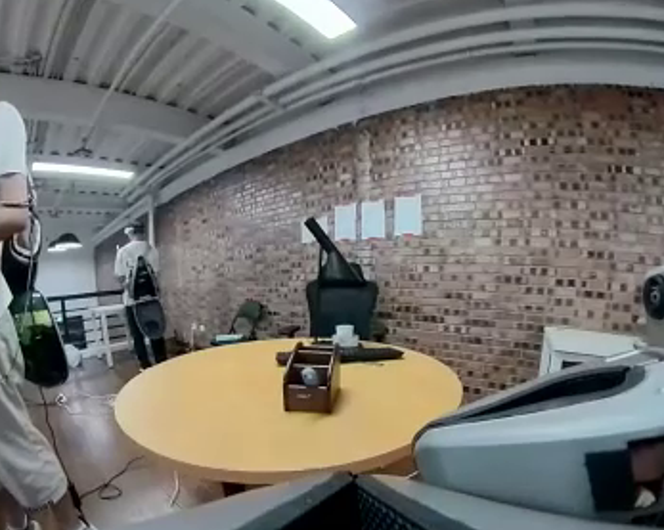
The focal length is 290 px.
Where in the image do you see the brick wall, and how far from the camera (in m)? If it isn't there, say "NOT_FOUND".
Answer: (561,215), 1.57 meters
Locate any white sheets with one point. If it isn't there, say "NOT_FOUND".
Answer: (374,219)
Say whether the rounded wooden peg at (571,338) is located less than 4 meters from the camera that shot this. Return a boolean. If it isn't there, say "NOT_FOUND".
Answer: NOT_FOUND
